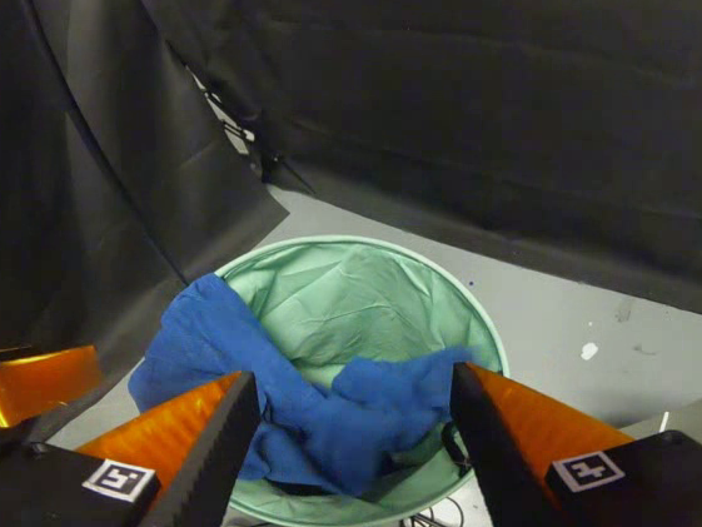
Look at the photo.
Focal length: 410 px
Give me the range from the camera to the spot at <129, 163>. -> The camera is 815 mm from the spot at <129, 163>.
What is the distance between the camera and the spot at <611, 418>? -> About 779 mm from the camera.
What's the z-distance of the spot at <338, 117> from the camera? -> The depth is 830 mm.
